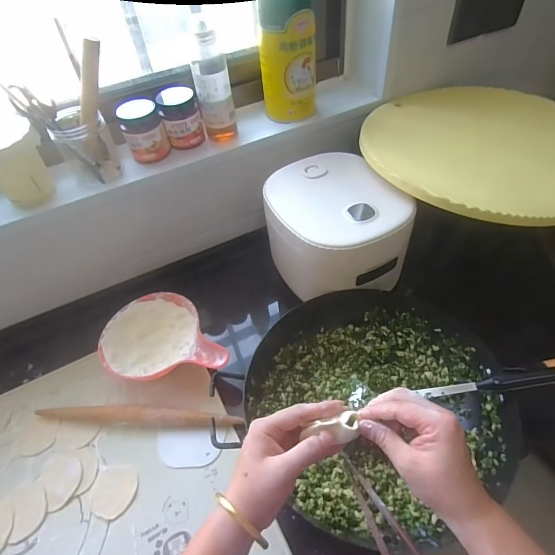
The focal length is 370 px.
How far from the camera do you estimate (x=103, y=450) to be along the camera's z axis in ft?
1.819

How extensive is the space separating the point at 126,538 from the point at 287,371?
29.9cm

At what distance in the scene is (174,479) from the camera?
52.1 cm

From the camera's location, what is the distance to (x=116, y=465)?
54.1cm

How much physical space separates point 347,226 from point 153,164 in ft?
1.219

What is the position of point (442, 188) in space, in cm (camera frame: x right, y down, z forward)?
(28.3, -15.4, 64.1)

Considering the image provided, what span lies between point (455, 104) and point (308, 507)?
2.418ft

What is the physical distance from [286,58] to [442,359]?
547 mm

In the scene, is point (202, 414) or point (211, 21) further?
point (211, 21)

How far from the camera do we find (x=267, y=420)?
327 mm

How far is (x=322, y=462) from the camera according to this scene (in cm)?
49.4

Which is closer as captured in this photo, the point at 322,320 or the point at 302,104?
the point at 322,320

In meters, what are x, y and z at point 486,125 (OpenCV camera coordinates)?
(0.390, -0.283, 0.695)

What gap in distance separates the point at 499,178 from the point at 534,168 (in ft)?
0.179

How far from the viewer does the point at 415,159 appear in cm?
68.6

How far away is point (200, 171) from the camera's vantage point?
2.657 feet

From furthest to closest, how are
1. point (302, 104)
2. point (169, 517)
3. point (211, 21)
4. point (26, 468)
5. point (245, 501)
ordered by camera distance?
1. point (211, 21)
2. point (302, 104)
3. point (26, 468)
4. point (169, 517)
5. point (245, 501)

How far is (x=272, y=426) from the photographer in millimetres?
326

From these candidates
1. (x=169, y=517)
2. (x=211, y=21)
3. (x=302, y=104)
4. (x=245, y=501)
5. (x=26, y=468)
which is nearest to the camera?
(x=245, y=501)

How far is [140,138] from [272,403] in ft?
1.542

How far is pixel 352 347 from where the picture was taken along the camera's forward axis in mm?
613

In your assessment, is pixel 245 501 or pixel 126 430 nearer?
pixel 245 501

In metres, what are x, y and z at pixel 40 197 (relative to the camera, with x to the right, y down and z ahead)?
(-0.390, -0.132, 0.614)
